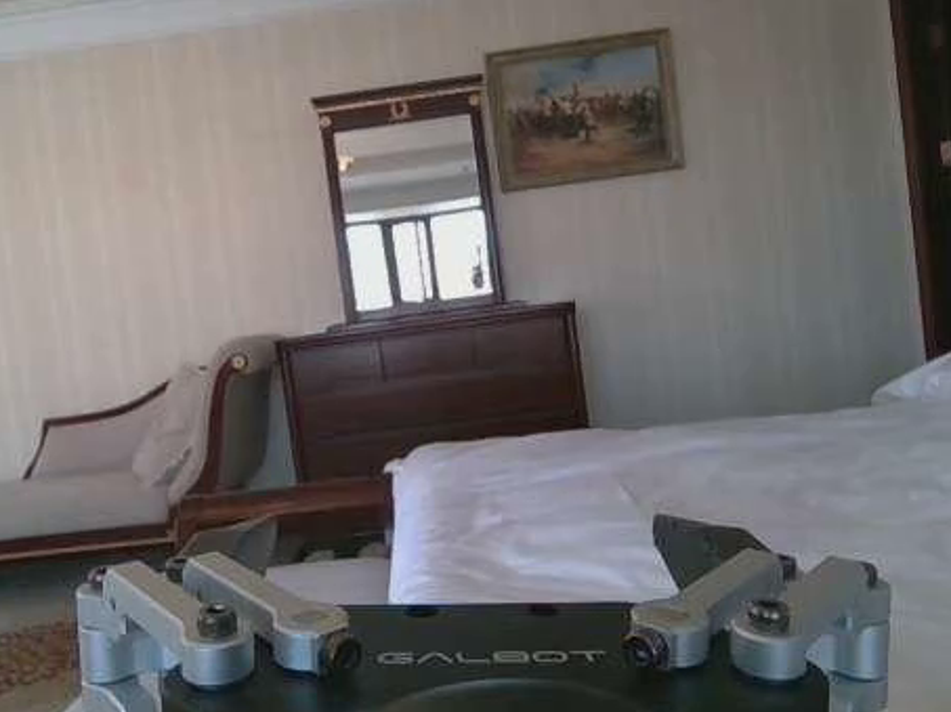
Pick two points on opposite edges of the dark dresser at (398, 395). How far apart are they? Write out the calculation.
True size ≈ 113.6 cm
Opposite edges: (289, 410), (580, 371)
Size in pixels = √((580 - 289)² + (410 - 371)²) = 294 px
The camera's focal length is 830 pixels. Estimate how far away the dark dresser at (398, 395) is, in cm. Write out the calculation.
Depth = focal length · true size / size in pixels = 830 · 113.6 / 294 = 320.7 cm
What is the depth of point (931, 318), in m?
3.52
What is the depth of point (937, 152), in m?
3.45
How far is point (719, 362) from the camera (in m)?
3.66
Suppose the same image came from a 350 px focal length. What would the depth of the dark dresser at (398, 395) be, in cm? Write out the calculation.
Depth = focal length · true size / size in pixels = 350 · 113.6 / 294 = 135.2 cm
